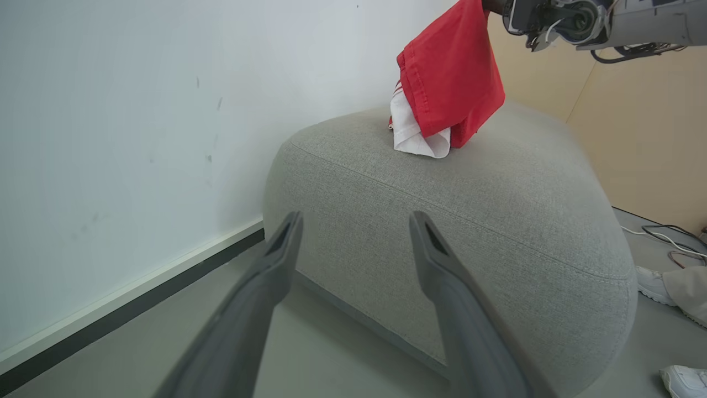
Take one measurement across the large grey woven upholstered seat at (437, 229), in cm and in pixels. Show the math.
Physical size ≈ 51.6 cm
Opposite edges: (264, 194), (634, 270)
Apparent size = √((634 - 264)² + (270 - 194)²) = 378 px
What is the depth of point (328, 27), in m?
0.578
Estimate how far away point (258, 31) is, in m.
0.449
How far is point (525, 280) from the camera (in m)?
0.298
